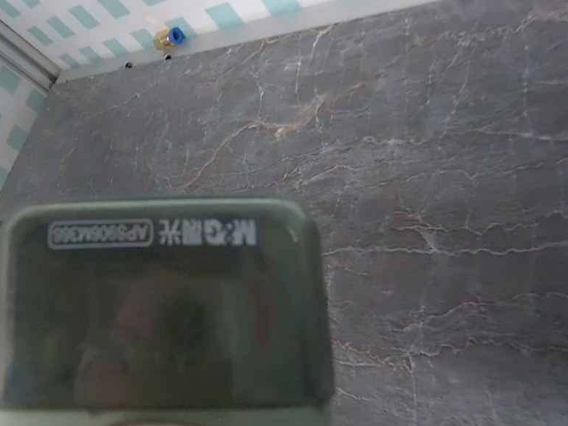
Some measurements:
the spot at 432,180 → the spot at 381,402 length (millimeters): 92
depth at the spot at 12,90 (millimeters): 633
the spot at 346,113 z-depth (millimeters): 285
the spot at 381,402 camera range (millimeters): 205
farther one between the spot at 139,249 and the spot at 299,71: spot at 299,71
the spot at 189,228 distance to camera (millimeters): 77
